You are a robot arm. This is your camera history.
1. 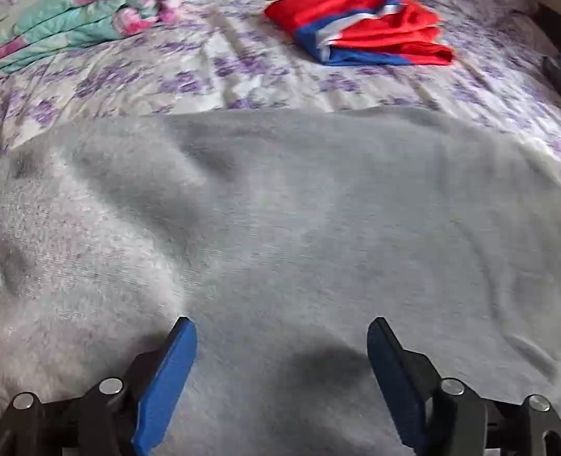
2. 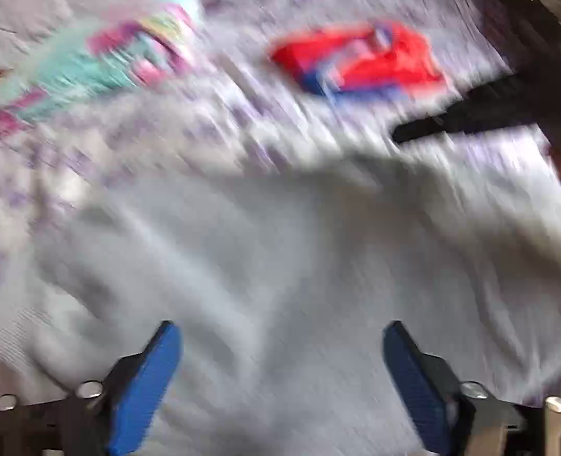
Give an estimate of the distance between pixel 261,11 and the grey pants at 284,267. roughly 75.1 centimeters
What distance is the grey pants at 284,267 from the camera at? The grey pants at 284,267 sits about 20.1 centimeters away.
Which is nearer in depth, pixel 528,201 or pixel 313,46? Going with pixel 528,201.
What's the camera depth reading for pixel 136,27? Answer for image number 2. The depth is 39.6 centimeters.
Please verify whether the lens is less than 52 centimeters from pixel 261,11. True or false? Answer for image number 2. False.
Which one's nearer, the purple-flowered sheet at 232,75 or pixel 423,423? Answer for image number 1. Pixel 423,423 sits closer.
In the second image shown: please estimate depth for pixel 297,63 I'd say 42.0 centimeters.
